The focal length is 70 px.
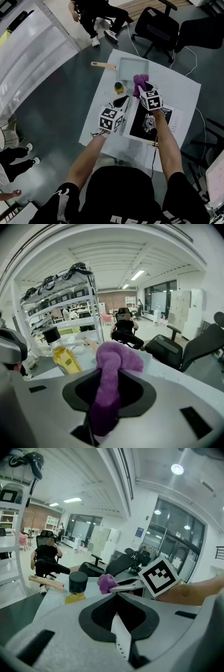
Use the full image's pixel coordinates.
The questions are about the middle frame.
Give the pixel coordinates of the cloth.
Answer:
(117, 360)

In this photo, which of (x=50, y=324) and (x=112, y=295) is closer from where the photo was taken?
(x=50, y=324)

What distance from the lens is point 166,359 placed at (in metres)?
0.548

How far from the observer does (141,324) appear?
3.695m

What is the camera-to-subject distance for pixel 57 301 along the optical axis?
1.003 metres

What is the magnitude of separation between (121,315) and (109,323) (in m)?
2.579

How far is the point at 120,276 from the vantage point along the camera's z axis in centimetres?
301.5

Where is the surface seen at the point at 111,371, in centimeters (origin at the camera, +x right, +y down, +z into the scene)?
(-0.1, 4.9, 8.6)

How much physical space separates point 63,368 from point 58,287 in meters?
1.762

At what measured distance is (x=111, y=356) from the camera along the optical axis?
10.1cm

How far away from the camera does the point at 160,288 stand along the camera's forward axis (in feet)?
9.983

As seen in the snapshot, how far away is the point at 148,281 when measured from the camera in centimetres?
345.2

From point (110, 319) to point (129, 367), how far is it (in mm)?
3945

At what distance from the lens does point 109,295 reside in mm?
5023

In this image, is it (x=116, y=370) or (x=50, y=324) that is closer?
(x=116, y=370)

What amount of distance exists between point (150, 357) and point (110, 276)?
4.309m

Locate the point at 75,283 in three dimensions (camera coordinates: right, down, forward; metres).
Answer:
(-0.785, -1.150, 1.096)

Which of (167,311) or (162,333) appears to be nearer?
(162,333)
